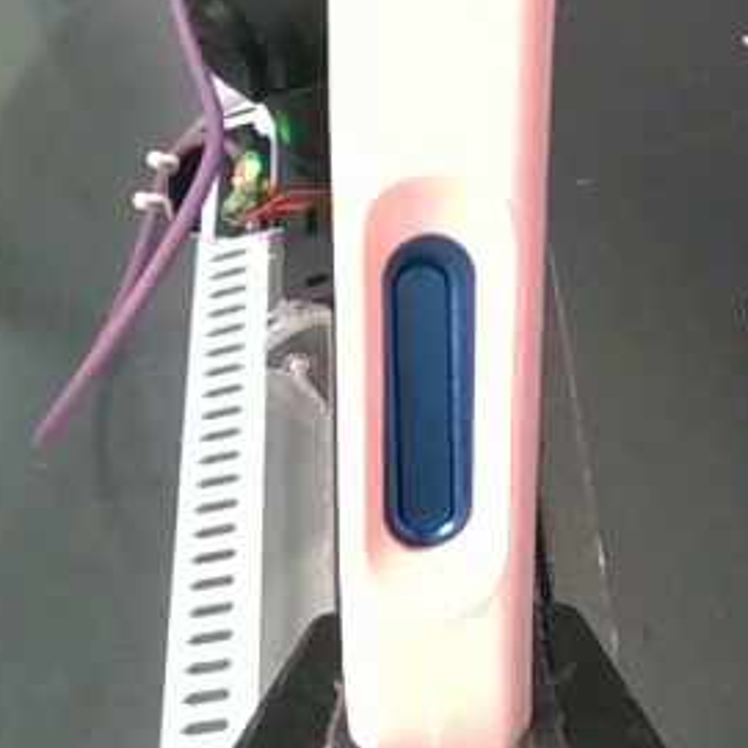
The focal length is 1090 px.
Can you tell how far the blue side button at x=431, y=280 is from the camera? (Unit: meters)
0.063
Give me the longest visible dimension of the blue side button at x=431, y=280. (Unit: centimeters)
1.9
